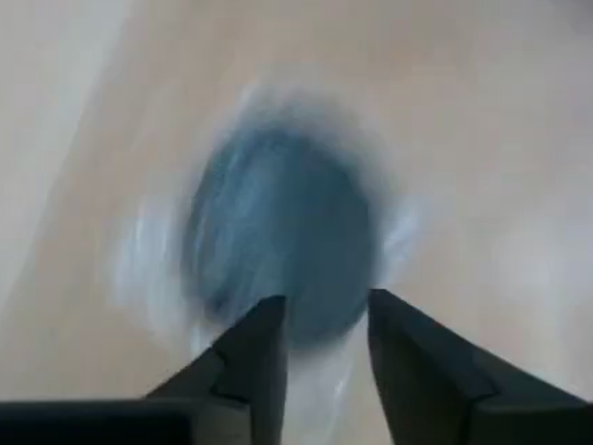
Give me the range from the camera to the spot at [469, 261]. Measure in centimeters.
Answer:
approximately 17.8 centimeters
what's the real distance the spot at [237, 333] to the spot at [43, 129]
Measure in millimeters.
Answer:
approximately 100 millimeters
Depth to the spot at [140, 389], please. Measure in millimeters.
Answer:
approximately 126 millimeters
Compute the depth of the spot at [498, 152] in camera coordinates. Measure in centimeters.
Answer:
approximately 20.0 centimeters
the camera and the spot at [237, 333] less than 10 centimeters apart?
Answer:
yes
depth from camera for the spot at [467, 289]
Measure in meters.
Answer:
approximately 0.174 meters
